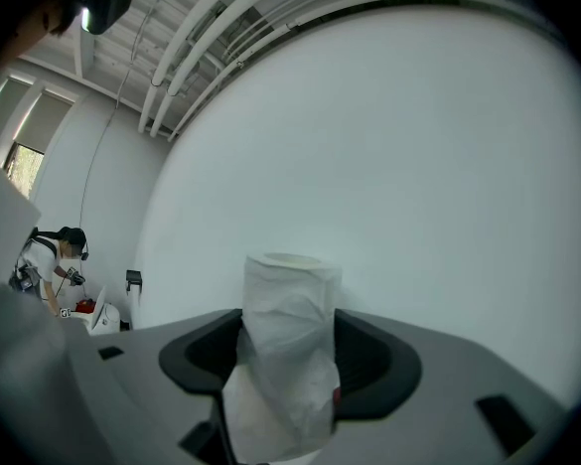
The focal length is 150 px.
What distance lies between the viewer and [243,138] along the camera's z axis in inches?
11.37

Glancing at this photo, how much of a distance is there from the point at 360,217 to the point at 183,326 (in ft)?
0.466

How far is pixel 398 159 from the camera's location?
0.115 meters

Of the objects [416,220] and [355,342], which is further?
[416,220]

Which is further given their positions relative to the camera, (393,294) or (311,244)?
(311,244)

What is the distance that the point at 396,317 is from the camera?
0.288ft

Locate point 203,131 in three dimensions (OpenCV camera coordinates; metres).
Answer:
(-0.413, -0.485, 0.578)

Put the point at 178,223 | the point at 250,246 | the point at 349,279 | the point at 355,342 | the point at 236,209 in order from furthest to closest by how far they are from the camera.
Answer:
the point at 178,223 → the point at 236,209 → the point at 250,246 → the point at 349,279 → the point at 355,342

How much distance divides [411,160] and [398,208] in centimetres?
5.0

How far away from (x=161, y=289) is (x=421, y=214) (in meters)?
0.626

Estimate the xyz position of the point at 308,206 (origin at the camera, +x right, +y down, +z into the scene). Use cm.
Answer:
(1.9, -2.8, 15.5)

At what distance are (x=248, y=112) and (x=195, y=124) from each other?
0.952 metres

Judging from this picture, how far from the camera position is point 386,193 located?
115 mm

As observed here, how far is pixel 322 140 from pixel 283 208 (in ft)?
0.323

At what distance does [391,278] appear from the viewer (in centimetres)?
9.8

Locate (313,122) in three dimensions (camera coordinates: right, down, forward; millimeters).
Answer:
(33, -157, 187)

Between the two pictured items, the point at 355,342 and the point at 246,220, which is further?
the point at 246,220

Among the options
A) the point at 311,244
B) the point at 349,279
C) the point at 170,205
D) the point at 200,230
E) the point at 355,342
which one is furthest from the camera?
the point at 170,205

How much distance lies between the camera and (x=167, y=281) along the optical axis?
34.9 centimetres

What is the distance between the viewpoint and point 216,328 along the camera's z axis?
58mm

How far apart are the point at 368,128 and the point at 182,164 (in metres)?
0.818

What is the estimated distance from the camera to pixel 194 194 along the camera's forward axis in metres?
0.366

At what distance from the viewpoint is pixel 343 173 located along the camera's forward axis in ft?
0.470
